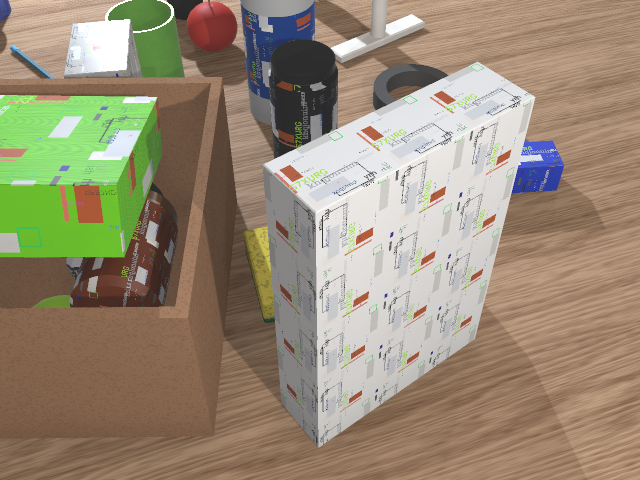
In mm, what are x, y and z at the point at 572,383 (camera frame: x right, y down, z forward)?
(234, 133, 682)

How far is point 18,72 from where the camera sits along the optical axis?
3.406 feet

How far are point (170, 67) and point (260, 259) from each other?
0.344 meters

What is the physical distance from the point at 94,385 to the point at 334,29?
713 millimetres

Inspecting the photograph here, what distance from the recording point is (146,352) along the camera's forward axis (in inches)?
21.81

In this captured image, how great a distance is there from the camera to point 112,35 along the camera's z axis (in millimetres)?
799

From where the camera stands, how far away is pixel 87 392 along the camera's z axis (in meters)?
0.593

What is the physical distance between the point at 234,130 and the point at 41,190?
450 mm

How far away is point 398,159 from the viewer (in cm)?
46.5

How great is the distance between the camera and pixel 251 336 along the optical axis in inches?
28.38

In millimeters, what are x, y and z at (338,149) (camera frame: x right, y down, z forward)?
(12, -58, 472)

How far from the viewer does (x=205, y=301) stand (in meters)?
0.606

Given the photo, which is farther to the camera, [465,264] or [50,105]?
[50,105]

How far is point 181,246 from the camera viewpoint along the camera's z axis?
0.801m

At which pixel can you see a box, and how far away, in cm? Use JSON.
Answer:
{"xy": [389, 243], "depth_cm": 50.6}

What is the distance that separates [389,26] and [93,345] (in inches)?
28.74

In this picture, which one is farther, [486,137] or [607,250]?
[607,250]

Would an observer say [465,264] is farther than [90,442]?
No
